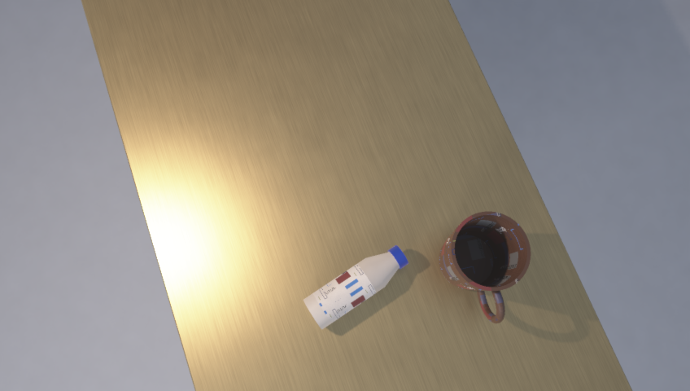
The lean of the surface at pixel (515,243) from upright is 3 deg.
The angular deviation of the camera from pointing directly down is 13 deg.
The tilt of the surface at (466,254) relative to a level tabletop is 0 deg.
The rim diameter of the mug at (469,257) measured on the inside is 8.4 centimeters.
